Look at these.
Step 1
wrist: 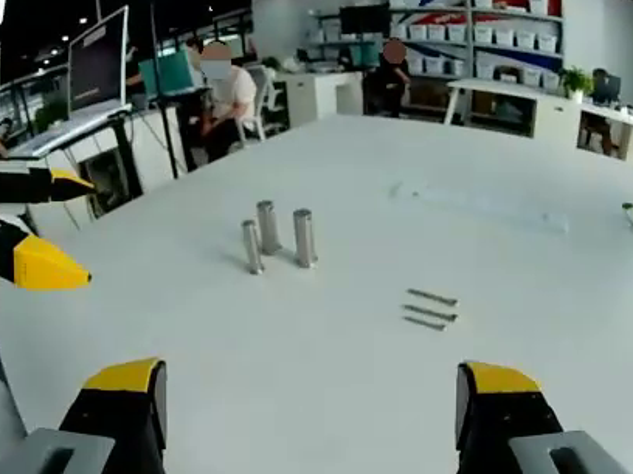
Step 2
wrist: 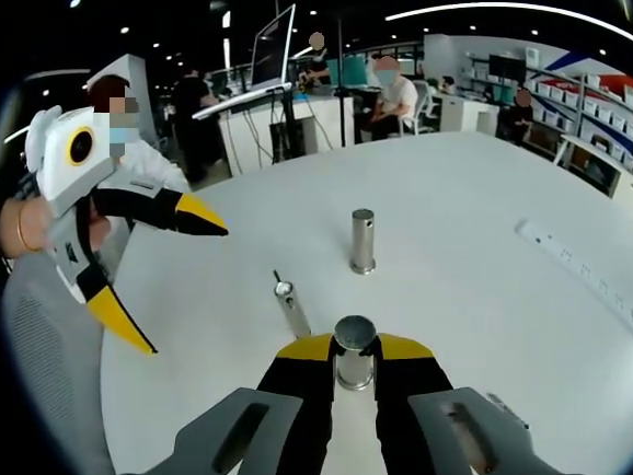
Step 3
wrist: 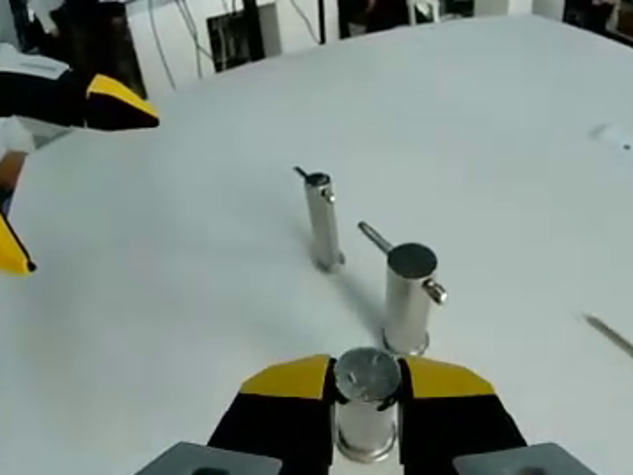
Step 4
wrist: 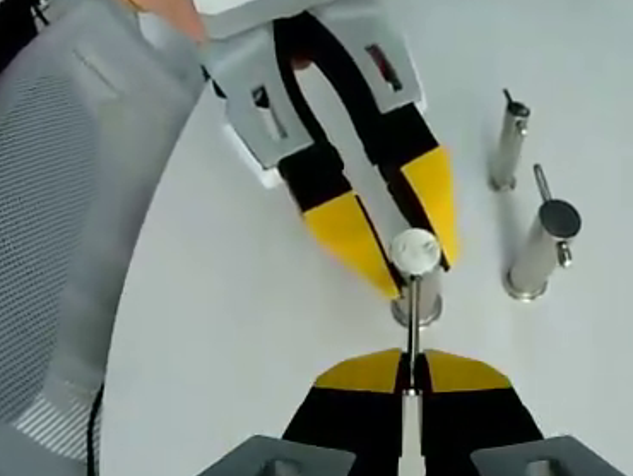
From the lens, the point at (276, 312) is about 20.6 centimeters away.
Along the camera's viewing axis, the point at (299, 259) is 22.0 centimeters out.
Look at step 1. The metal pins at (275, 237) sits 39.7 centimeters from the camera.
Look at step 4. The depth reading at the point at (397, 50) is 13.9 centimeters.
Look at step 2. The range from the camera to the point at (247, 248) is 28.5 centimeters.
